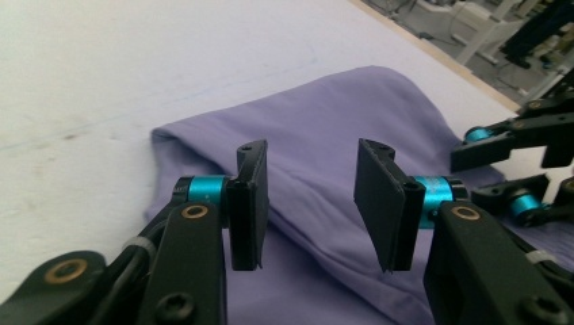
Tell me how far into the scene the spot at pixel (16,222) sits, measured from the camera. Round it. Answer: 12cm.
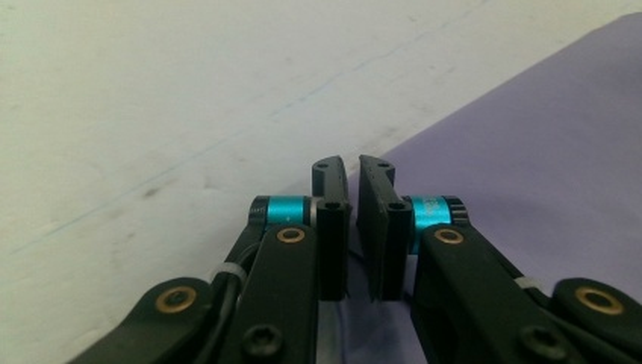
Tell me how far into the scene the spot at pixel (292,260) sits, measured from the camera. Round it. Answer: 6cm.
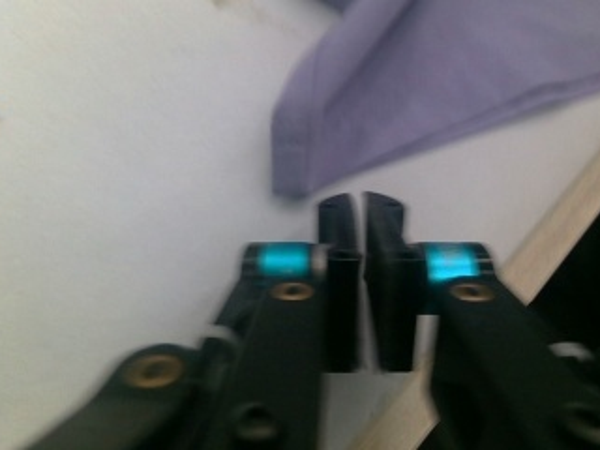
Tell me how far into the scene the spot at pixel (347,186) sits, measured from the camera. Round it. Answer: 13cm.
